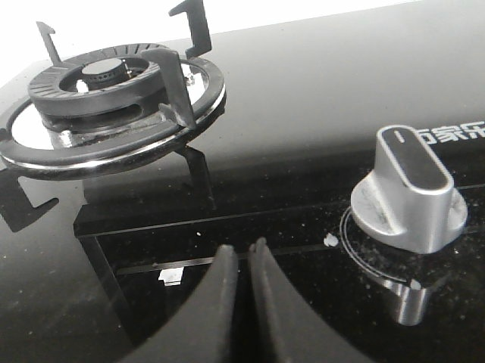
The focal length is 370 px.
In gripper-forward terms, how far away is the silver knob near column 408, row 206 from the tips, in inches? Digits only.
0.9
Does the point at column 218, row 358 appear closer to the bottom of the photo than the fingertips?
yes
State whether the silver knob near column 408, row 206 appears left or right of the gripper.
right
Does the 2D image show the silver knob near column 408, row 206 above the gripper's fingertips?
yes
